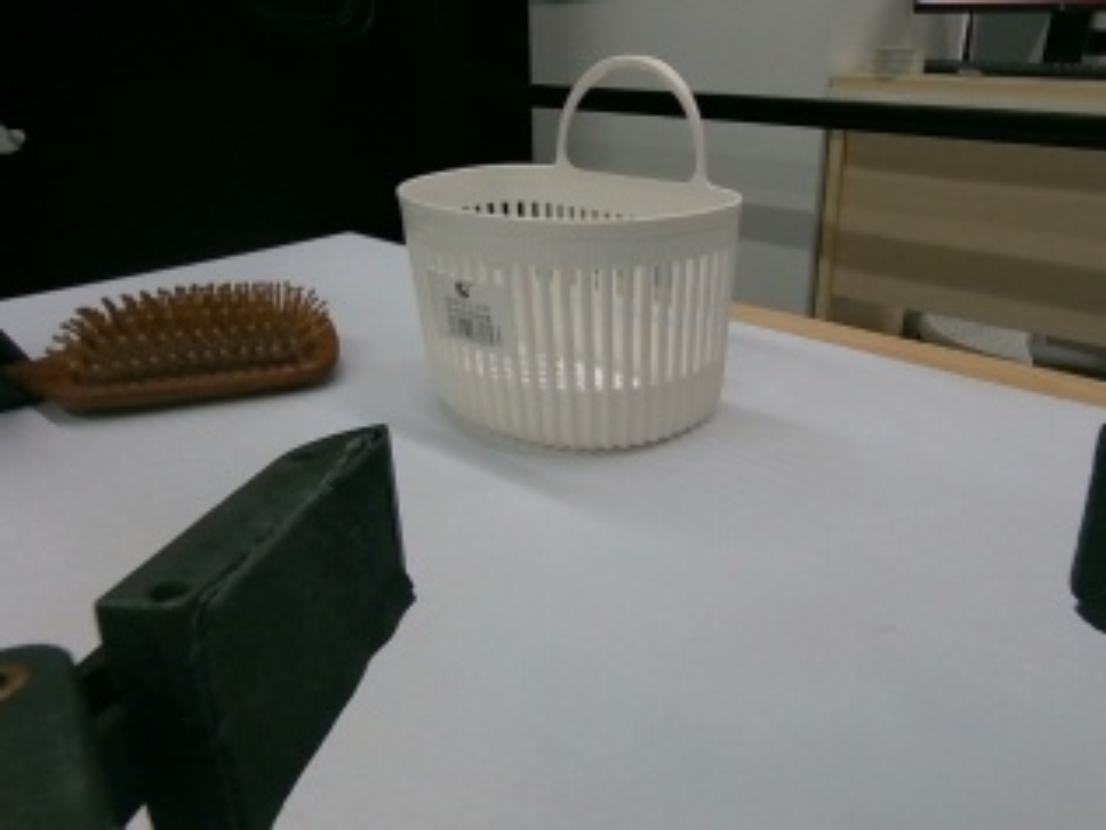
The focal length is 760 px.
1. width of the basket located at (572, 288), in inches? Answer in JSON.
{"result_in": 5.6}
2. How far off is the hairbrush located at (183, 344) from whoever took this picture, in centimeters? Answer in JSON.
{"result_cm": 38.1}
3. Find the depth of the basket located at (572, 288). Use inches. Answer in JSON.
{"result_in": 11.6}
